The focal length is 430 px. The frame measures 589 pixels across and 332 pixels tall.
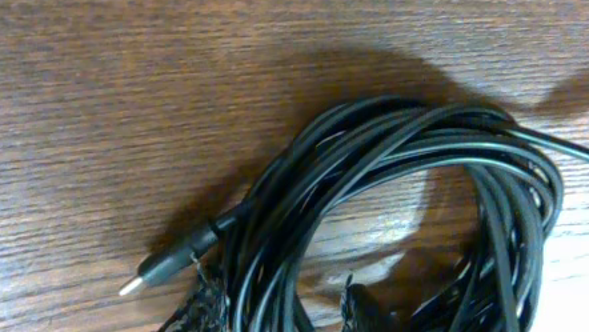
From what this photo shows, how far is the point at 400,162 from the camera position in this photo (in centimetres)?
10.0

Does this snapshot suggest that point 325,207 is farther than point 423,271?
No

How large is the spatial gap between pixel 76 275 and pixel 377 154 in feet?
0.263

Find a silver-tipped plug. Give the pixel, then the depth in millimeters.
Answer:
[155, 274], 105 millimeters

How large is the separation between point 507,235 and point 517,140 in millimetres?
30

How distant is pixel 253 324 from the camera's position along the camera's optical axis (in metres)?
0.101

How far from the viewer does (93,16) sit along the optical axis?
0.087 metres

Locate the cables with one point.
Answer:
(401, 204)

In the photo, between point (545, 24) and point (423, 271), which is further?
point (423, 271)

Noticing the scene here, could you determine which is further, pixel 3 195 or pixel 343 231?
pixel 343 231

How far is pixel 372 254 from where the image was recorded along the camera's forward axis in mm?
132

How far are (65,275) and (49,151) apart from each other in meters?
0.033

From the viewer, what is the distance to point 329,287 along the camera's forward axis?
0.133 meters

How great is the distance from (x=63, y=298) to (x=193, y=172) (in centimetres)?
4.7

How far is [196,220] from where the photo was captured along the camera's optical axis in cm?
11.2

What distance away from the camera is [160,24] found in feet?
0.300

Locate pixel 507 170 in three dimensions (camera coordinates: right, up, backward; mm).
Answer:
(53, -1, -108)

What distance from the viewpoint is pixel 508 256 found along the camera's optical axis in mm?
122

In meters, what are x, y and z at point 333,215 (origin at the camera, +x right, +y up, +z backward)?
(0.011, -0.014, -0.123)
